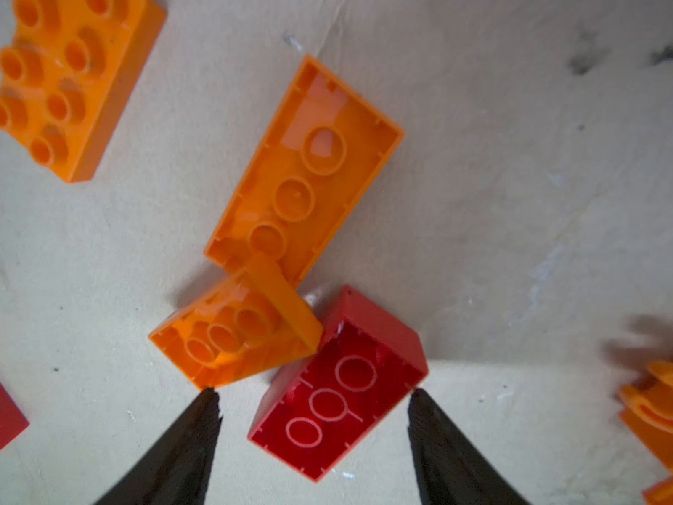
Estimate the distance between the camera and the upturned red brick at (x=338, y=389). Report lengths in m. Leave out the unit.
=> 0.096
What depth would a depth sensor at the camera report for the spot at (x=41, y=300) (m)? Leave out the unit.
=> 0.121
Calculate the distance from the spot at (x=41, y=300) to the tilted orange brick at (x=237, y=339). Report lengths in m. Leave out the unit.
=> 0.108
Using depth, how far is the upturned red brick at (x=338, y=389) from the spot at (x=603, y=193) (m)? Leave out the unit.
=> 0.098
